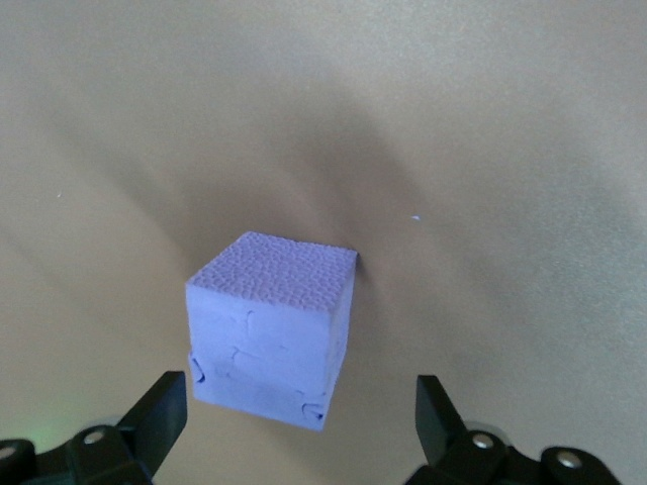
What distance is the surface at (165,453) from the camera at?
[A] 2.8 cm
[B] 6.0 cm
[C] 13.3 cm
C
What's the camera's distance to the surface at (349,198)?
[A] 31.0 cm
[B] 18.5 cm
B
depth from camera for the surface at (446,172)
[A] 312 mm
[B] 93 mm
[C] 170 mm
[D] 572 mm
C
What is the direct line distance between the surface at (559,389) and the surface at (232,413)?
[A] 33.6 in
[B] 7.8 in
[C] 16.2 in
B
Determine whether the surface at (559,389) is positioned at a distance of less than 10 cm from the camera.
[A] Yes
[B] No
B
